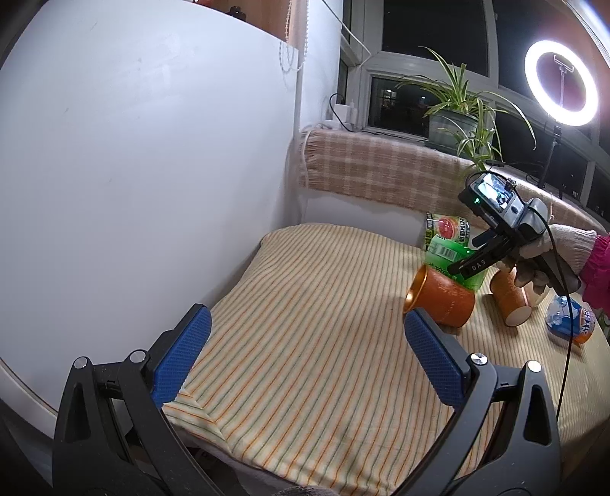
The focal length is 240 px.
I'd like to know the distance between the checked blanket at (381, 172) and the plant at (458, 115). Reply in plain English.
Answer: My estimate is 27.2cm.
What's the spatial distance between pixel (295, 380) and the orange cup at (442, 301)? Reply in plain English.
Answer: Estimated: 19.1cm.
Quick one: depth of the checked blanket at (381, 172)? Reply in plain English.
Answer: 45.9cm from the camera.
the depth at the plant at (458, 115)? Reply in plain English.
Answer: Approximately 42.3cm.
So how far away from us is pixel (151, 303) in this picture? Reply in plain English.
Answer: About 24.2cm from the camera.
